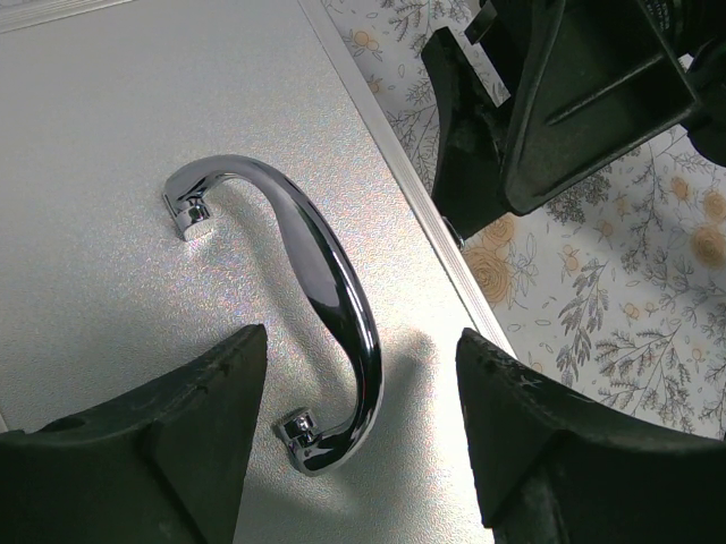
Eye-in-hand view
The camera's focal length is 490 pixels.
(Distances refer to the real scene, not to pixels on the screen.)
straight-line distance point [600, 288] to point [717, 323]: 11.6 cm.
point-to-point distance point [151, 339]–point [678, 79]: 20.1 cm.
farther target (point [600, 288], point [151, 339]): Point [600, 288].
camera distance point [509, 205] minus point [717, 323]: -23.4 cm.
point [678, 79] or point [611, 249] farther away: Point [611, 249].
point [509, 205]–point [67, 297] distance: 14.7 cm.
